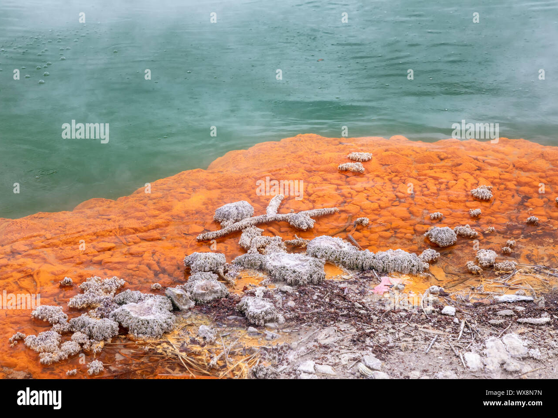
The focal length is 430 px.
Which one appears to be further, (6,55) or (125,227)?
(6,55)

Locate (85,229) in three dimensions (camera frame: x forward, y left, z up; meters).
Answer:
(7.33, 3.29, -0.35)

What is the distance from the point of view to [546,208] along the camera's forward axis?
25.2 ft

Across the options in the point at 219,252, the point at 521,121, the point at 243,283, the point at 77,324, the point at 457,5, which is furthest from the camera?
the point at 457,5

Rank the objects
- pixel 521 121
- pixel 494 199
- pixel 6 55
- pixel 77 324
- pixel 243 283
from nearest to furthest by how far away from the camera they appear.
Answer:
1. pixel 77 324
2. pixel 243 283
3. pixel 494 199
4. pixel 521 121
5. pixel 6 55

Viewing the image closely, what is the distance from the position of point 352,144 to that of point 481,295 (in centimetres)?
594

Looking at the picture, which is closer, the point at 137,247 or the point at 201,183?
the point at 137,247

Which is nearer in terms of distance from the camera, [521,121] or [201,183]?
[201,183]

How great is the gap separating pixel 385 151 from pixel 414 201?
2.35 metres

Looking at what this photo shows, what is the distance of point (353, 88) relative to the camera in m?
14.3

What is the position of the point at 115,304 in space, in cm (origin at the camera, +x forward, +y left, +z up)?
(516, 196, -115)

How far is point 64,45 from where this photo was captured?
54.1ft

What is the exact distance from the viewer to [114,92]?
44.9 ft

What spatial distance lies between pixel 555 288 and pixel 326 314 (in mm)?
2981

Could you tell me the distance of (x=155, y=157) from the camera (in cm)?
1033

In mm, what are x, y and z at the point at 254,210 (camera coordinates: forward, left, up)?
(7723, 433, -35)

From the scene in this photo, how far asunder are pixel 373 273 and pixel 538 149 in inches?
283

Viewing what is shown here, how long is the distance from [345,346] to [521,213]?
503cm

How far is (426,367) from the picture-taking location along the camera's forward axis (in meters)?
3.96

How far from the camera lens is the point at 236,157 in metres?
10.2

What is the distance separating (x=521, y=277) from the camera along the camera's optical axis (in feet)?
18.6

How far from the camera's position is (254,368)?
4020 mm

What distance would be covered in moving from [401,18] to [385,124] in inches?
366
